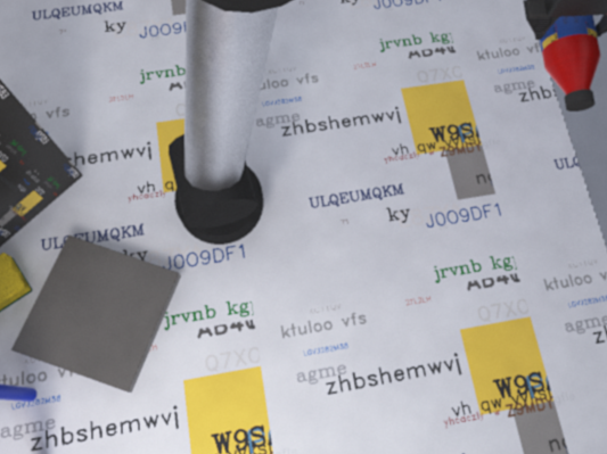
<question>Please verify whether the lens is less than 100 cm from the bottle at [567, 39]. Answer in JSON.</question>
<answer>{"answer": true}</answer>
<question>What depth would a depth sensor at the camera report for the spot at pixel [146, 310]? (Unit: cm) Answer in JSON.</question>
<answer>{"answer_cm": 85.3}</answer>
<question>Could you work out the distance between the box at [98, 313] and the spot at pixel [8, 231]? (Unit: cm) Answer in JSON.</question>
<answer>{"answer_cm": 17.1}</answer>
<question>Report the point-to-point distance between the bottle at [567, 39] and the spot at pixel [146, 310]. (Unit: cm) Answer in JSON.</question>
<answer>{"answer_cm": 60.5}</answer>
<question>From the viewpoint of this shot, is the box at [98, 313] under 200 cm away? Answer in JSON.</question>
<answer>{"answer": true}</answer>
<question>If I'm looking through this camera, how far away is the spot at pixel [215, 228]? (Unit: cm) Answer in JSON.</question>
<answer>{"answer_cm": 87.1}</answer>
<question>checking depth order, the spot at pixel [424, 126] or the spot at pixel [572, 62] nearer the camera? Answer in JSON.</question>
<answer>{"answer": "spot at pixel [572, 62]"}</answer>
